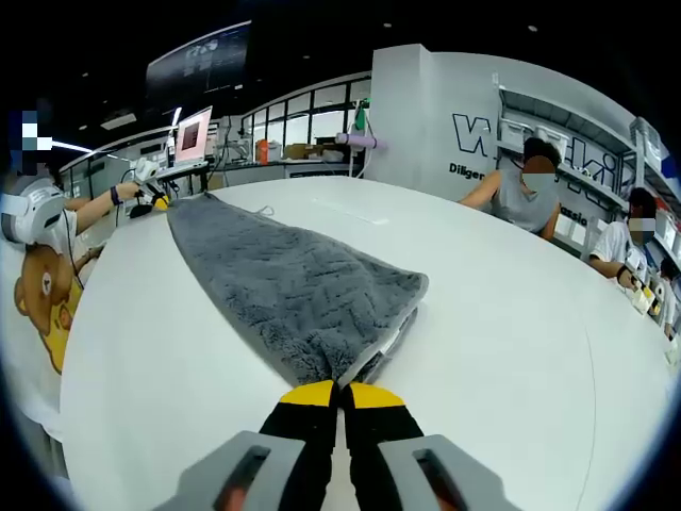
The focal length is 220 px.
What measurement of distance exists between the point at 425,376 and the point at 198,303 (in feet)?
0.803

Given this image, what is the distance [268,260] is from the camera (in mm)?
268

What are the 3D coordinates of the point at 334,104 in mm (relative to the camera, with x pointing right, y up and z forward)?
(-184, 3447, 3646)

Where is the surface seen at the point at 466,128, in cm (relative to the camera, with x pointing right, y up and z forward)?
(151.0, 177.6, 201.6)

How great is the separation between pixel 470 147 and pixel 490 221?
7.287 feet

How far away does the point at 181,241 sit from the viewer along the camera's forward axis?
1.116 feet

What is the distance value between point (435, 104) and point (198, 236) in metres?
3.116

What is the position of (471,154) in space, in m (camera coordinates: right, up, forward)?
(1.563, 1.438, 2.124)

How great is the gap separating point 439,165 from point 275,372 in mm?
3013

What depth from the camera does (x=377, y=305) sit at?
0.189m

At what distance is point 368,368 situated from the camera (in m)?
0.137

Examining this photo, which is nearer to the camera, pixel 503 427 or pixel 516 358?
pixel 503 427

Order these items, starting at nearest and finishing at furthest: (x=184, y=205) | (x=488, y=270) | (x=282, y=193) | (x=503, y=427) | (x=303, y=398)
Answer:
(x=303, y=398) < (x=503, y=427) < (x=488, y=270) < (x=184, y=205) < (x=282, y=193)

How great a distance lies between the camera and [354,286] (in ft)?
0.685

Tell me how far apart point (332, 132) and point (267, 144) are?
7.454 feet

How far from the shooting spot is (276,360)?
0.156 metres

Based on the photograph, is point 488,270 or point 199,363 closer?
point 199,363

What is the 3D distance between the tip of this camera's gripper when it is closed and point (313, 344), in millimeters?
39

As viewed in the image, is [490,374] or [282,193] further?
[282,193]

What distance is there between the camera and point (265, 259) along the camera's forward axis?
270mm

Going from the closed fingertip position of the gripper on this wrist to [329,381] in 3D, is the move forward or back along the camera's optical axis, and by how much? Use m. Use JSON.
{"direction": "back", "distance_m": 0.024}

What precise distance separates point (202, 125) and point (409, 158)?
8.307 feet

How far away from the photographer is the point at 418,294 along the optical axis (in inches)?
7.84

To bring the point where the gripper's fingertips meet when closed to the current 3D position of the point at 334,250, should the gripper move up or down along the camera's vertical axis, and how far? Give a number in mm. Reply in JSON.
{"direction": "up", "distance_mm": 82}

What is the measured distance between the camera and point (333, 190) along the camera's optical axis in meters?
0.837

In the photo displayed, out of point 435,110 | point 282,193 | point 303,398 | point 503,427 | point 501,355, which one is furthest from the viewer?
point 435,110

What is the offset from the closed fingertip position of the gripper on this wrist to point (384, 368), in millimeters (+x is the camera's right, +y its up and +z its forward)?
(22, -23, 40)
